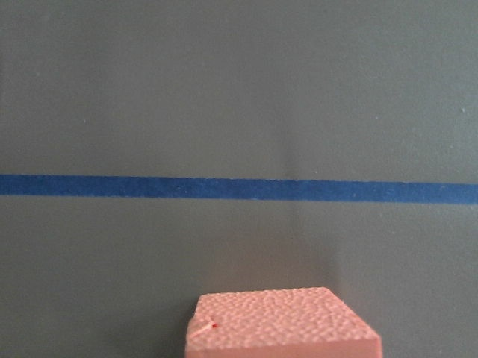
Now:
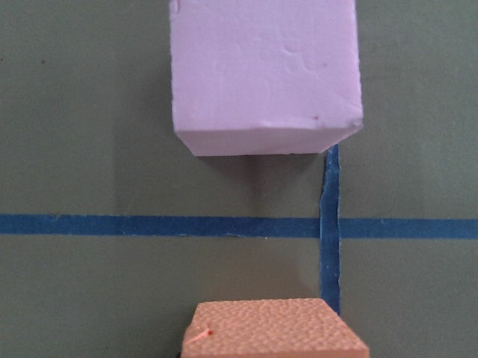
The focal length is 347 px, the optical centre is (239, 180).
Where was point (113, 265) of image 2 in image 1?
out of view
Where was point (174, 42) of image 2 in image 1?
out of view
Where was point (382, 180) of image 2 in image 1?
out of view
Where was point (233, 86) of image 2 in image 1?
out of view
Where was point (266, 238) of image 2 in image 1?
out of view
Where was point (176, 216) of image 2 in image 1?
out of view
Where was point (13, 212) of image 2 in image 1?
out of view
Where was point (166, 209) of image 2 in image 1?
out of view
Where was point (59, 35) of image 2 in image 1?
out of view
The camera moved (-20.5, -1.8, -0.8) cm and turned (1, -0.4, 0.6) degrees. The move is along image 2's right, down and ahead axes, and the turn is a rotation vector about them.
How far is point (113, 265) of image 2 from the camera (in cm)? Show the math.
Match in image 1: out of view, so can't triangulate
Depth by eye ≈ 16.8 cm
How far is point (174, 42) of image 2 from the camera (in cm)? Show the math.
Match in image 1: out of view, so can't triangulate
Depth by eye ≈ 11.4 cm
